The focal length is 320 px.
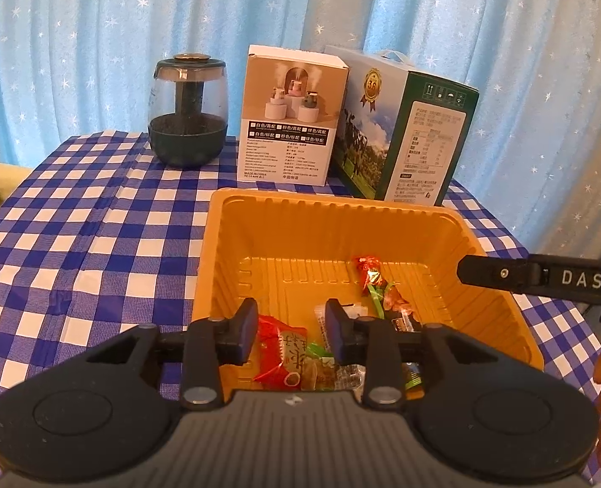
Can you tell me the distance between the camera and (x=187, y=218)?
363 mm

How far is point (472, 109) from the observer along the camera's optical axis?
13.99 inches

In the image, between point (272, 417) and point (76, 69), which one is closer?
point (272, 417)

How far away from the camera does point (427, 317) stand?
304mm

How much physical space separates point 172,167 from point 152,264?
216mm

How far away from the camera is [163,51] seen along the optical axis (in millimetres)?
582

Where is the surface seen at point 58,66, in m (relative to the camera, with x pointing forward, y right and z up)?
(0.572, -0.669, 0.482)

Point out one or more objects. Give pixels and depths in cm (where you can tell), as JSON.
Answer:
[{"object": "red packet", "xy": [278, 352], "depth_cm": 21.7}, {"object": "green box", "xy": [403, 135], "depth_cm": 35.8}, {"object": "orange plastic tray", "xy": [335, 223], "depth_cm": 32.0}, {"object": "dark glass humidifier", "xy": [190, 114]}, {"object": "white box", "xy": [289, 118], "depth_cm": 40.5}, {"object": "blue starred curtain", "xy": [90, 46], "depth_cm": 56.8}]

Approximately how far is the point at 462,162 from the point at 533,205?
284mm

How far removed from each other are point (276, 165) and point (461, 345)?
1.316 ft

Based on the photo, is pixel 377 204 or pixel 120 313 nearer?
pixel 120 313

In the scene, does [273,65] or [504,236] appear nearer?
[273,65]

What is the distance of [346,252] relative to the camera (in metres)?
0.340

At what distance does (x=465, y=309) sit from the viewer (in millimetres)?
291

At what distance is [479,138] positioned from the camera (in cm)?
69.3

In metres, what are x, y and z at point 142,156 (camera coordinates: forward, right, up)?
(0.464, -0.263, 0.144)

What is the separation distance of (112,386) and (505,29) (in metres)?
0.900

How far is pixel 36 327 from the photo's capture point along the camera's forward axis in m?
0.202
